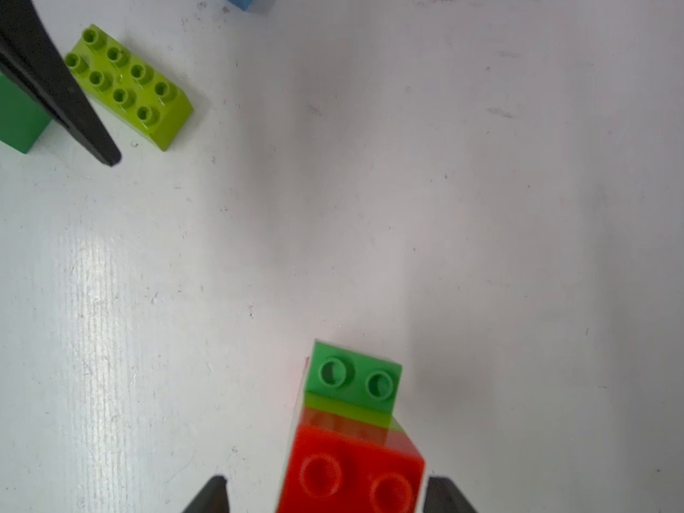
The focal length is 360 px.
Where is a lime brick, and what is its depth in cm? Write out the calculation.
Position in the image: (123, 83)
Endpoints: (109, 110), (145, 62)
Apparent size = sqrt((145 - 109)^2 + (110 - 62)^2) = 60 px
Physical size ≈ 3.2 cm
Depth = focal length * physical size / apparent size = 360 * 3.2 / 60 = 19.2 cm
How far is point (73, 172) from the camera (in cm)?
22.1
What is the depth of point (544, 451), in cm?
22.5
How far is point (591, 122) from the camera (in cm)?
23.9
